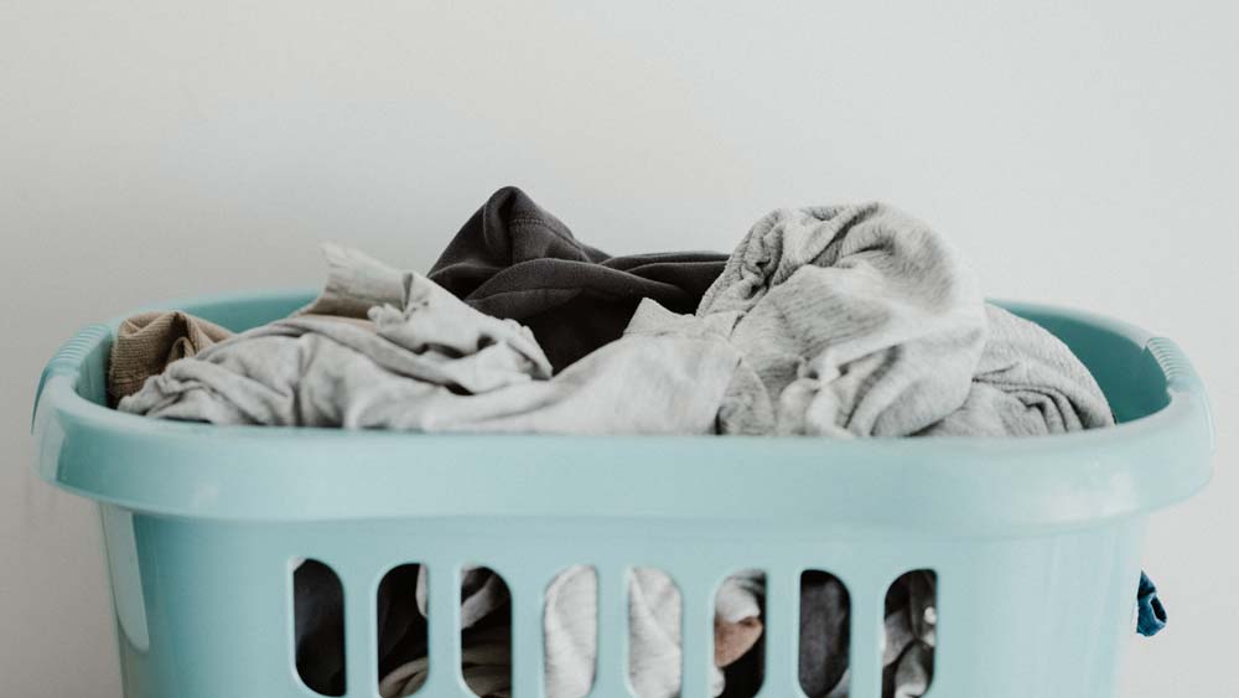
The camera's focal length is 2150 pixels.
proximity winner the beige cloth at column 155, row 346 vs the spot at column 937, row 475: The spot at column 937, row 475
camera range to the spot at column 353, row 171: 1.360 metres
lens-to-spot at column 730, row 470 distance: 0.911 metres
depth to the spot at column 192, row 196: 1.359 metres
